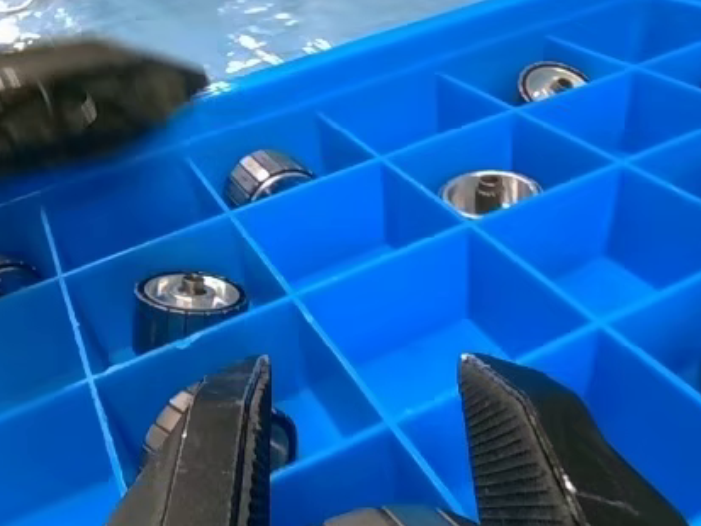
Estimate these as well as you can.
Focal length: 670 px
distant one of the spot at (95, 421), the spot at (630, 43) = the spot at (630, 43)
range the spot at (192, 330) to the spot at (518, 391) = 4.8 inches
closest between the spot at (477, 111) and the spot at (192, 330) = the spot at (192, 330)
